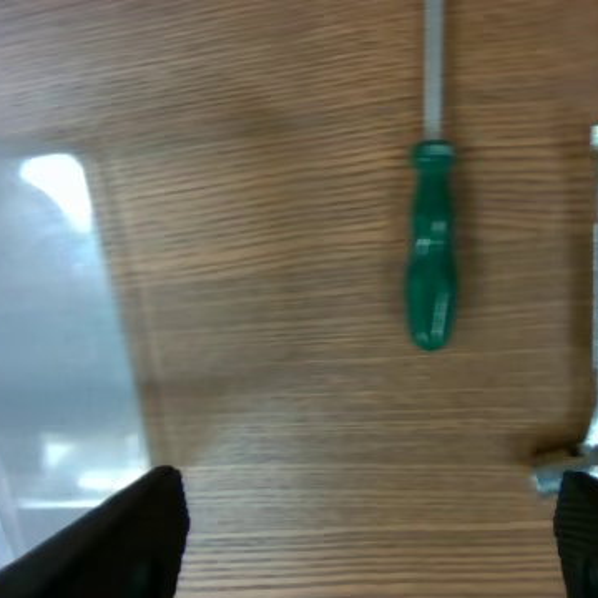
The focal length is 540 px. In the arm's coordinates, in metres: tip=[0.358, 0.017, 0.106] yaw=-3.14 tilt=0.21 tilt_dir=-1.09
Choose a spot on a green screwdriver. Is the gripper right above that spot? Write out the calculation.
Green screwdriver: pixel (431, 268)
Going straight down, the gripper lands at: (402, 325)
Offset right in the image ≈ 0.009 m
Offset up in the image ≈ 0.022 m
Image right, in the arm's axes = (cos(yaw), sin(yaw)) = (cos(-3.14), sin(-3.14)) = (-1.000, -0.002)
Image up, in the arm's axes = (-sin(yaw), cos(yaw)) = (0.002, -1.000)
Move = offset right * image right + offset up * image up = 0.009 * (-1.000, -0.002) + 0.022 * (0.002, -1.000) = (-0.009, -0.022) m
New position = tip + move = (0.358, 0.017) + (-0.009, -0.022) = (0.349, -0.005) m
Length of the move = sqrt((-0.009)^2 + (-0.022)^2) = 0.024 m
Lined up (within 0.02 m)? 0.024 >= 0.02, so no
